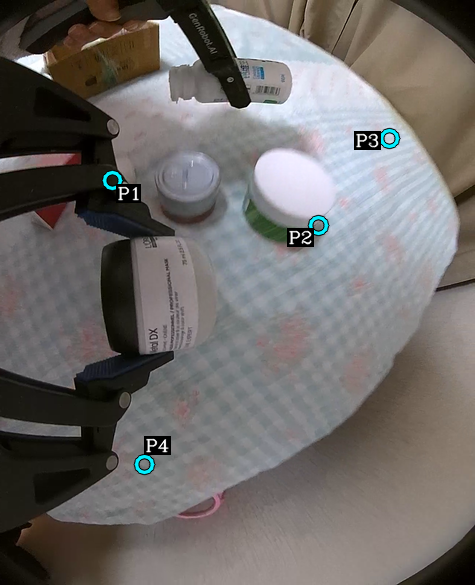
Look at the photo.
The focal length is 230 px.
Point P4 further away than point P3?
No

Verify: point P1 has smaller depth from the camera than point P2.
Yes

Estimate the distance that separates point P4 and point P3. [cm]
59.1 centimeters

